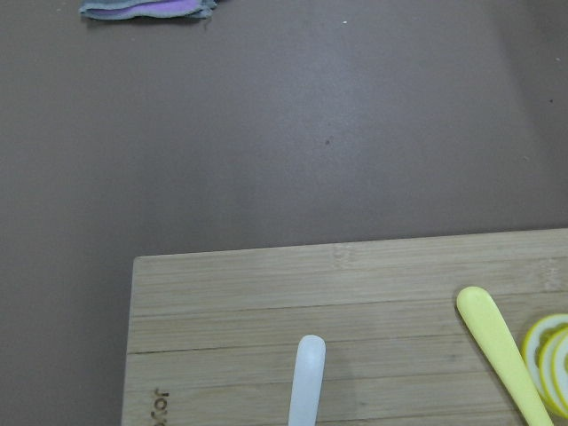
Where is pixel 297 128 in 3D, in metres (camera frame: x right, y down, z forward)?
(0.010, -0.067, 0.331)

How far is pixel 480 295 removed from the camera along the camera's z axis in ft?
0.84

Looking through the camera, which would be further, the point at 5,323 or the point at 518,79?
the point at 518,79

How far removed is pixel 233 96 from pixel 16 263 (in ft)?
0.69

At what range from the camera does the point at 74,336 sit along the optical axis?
0.28 m

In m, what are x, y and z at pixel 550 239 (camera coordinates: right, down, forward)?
(0.178, 0.018, 0.274)

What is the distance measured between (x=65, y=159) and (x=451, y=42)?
0.34 m

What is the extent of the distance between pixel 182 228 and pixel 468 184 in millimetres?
217

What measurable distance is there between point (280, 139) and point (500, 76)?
7.49 inches

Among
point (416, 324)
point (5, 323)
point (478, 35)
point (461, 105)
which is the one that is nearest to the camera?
point (416, 324)

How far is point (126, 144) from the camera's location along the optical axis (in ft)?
1.09

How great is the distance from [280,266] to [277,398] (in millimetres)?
81

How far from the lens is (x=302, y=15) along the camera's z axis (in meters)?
0.37

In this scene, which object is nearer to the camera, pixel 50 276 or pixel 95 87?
pixel 50 276

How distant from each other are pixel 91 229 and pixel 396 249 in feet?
0.73

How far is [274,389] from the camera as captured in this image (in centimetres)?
24.9

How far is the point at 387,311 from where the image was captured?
26.2cm

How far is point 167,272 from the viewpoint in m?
0.28

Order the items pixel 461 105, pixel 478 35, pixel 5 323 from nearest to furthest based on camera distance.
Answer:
1. pixel 5 323
2. pixel 461 105
3. pixel 478 35

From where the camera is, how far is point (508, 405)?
241mm

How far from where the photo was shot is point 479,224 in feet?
0.98

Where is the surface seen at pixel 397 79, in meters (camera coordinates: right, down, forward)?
(0.094, -0.111, 0.343)
